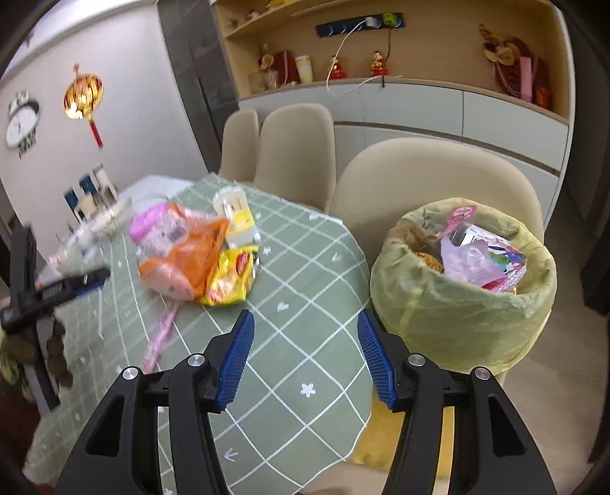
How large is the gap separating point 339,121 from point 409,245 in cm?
87.9

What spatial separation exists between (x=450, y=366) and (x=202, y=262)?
33.0 centimetres

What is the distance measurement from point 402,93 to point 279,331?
2.914 ft

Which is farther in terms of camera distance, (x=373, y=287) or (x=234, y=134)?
(x=234, y=134)

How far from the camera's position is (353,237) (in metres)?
0.360

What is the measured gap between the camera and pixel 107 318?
0.305 metres

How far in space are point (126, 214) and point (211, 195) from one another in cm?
29.6

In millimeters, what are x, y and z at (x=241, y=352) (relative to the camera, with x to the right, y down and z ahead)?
(-27, 41, 92)

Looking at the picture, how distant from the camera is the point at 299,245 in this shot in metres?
0.349

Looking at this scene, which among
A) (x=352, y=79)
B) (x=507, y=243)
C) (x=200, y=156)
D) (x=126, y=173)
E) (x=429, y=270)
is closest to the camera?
(x=429, y=270)

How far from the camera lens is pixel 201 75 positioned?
1221mm

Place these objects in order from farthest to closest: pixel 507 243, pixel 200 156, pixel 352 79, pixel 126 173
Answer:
pixel 200 156, pixel 126 173, pixel 352 79, pixel 507 243

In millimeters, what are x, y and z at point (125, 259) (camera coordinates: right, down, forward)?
(-415, 10, 430)

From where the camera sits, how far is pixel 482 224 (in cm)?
26.8

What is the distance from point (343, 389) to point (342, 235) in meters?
0.221

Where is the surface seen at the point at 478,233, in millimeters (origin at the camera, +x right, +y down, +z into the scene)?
(241, -31, 263)

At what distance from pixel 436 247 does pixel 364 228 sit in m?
0.133

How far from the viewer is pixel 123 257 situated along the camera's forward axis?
440 millimetres

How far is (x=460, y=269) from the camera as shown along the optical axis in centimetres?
21.2

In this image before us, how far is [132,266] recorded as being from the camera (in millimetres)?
404

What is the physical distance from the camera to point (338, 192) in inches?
14.89

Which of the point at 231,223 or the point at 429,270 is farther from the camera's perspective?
the point at 231,223

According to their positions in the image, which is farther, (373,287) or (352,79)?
(352,79)
